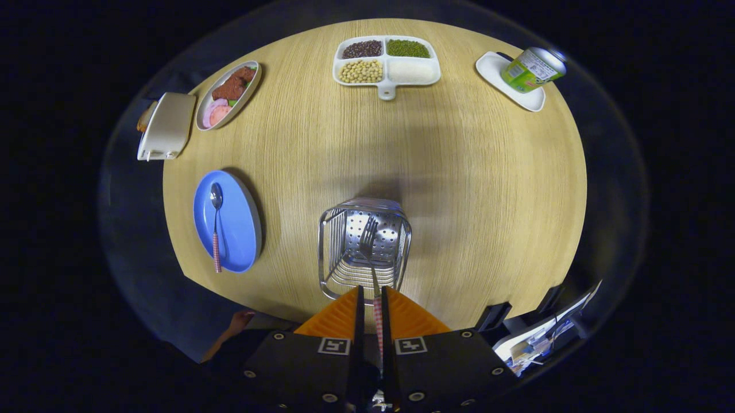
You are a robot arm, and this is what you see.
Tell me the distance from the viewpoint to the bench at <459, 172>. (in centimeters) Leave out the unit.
22.1
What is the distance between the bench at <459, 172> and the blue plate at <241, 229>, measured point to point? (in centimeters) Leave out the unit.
36.3
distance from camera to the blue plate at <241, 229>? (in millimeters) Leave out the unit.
277
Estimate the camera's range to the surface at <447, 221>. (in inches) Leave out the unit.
9.3
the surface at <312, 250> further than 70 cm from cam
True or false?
false
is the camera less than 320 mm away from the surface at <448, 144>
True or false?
true
